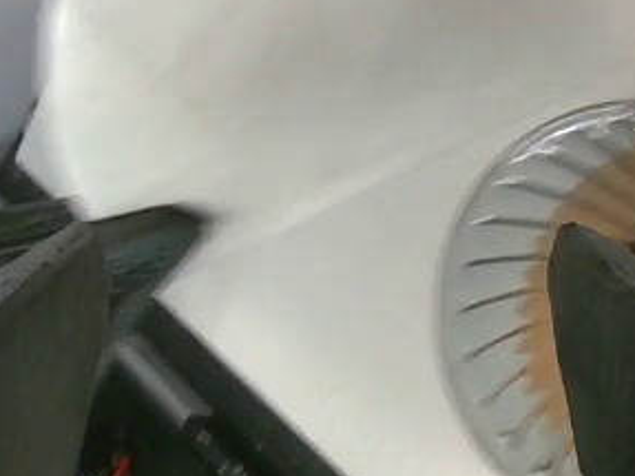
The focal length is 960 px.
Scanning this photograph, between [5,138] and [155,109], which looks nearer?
[155,109]

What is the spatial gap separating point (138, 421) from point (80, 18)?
477mm

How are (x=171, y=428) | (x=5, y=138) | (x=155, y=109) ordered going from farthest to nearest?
(x=5, y=138), (x=171, y=428), (x=155, y=109)

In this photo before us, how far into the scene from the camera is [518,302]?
0.980 feet

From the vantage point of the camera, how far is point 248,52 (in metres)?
0.169

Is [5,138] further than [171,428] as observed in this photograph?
Yes

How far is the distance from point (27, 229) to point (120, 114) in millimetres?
46

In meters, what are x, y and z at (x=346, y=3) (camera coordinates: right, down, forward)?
(0.005, -0.041, 0.164)

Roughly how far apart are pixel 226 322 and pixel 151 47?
42.1 centimetres

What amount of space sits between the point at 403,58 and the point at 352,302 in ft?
1.130

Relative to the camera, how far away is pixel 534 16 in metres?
0.172

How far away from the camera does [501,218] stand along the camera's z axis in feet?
0.931

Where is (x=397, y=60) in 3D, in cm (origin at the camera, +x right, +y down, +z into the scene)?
(1.5, -3.3, 17.5)

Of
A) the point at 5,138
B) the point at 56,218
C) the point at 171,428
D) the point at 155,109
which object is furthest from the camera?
the point at 5,138

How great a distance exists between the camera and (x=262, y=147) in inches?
7.40

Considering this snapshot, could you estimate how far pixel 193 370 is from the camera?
0.591 m

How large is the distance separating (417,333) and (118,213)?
11.94 inches

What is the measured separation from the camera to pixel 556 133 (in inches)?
10.43

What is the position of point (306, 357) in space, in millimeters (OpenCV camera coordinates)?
(-6, 63, 529)

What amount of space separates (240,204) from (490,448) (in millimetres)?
111

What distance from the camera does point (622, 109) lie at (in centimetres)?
25.2

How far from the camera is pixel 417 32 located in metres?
0.171
